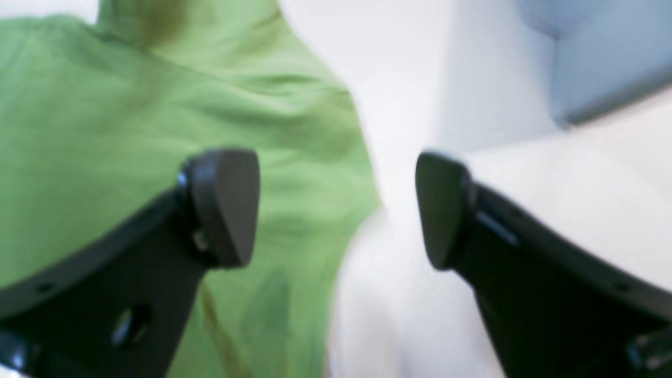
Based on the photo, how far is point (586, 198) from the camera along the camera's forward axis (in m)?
0.268

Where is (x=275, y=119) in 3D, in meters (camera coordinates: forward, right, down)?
(0.215, -0.046, -0.052)

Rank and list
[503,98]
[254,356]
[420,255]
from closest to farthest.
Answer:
[254,356]
[420,255]
[503,98]

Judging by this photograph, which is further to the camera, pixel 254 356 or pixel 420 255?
pixel 420 255

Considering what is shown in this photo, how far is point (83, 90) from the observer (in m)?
0.190

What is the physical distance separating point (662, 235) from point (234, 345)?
15.98 inches

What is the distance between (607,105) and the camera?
0.239 m

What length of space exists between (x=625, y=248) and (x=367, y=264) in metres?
0.256

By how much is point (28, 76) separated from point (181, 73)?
0.311ft

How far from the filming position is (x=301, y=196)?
0.668 feet

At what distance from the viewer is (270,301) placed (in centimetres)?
18.9

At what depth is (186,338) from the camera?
0.580ft

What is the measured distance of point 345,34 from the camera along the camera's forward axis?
242 millimetres

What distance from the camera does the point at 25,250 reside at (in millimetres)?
168

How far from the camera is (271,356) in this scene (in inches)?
7.26

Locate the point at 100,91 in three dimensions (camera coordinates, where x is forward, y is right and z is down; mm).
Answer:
(192, -159, -66)

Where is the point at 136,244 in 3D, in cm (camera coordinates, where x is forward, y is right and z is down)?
(6.1, -4.3, 1.2)

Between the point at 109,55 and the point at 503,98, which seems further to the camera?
the point at 503,98

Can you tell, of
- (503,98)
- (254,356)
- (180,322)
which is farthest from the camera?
(503,98)

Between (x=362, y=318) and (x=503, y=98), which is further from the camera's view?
(x=503, y=98)

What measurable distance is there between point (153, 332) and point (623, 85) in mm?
330

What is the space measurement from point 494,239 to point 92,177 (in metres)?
0.223
